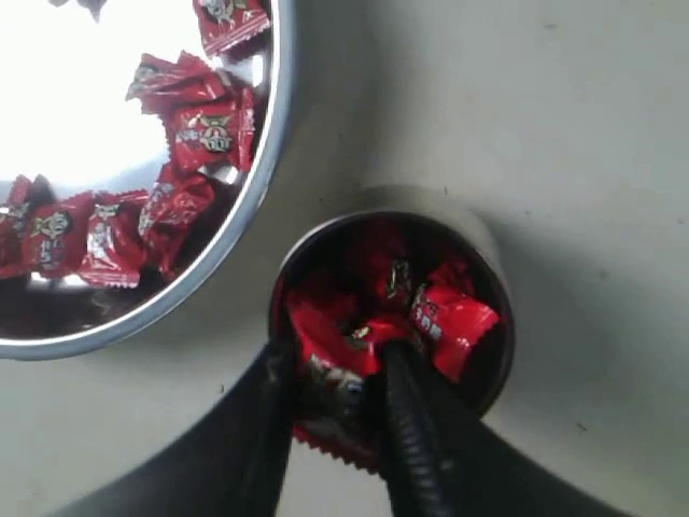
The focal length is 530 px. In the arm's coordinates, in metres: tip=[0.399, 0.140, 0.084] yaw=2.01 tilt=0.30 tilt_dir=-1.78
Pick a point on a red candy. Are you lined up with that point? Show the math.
Red candy: pixel (333, 424)
Where the gripper would land: (340, 377)
Gap right in the picture ≈ 0.002 m
Gap up in the picture ≈ -0.002 m
Picture right, in the arm's axes = (cos(yaw), sin(yaw)) = (cos(2.01), sin(2.01)) = (-0.425, 0.905)
Picture up, in the arm's axes = (-sin(yaw), cos(yaw)) = (-0.905, -0.425)
Move = gap right × picture right + gap up × picture up = 0.002 × (-0.425, 0.905) + (-0.002) × (-0.905, -0.425) = (0.001, 0.003) m
New position = tip + move = (0.399, 0.140) + (0.001, 0.003) = (0.400, 0.143) m
Length of the move = √(0.001² + 0.003²) = 0.003 m
Lined up (within 0.02 m)? 0.003 < 0.02, so yes
